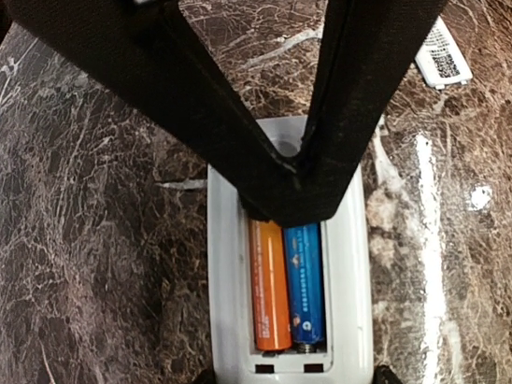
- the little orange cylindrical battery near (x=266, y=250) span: 3.6 centimeters
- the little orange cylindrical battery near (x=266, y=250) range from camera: 8.9 centimeters
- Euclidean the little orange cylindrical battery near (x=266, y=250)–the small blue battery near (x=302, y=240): 1.0 centimeters
